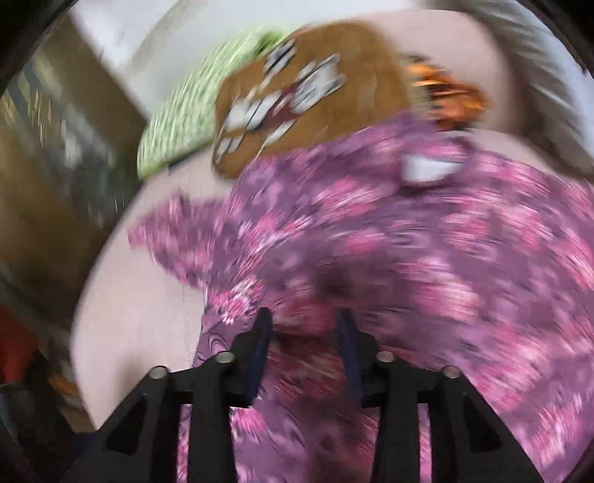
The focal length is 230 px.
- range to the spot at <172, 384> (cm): 6.5
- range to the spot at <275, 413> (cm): 14.6
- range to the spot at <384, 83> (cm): 22.2
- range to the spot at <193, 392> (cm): 6.4
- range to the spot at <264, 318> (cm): 11.2
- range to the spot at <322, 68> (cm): 26.8
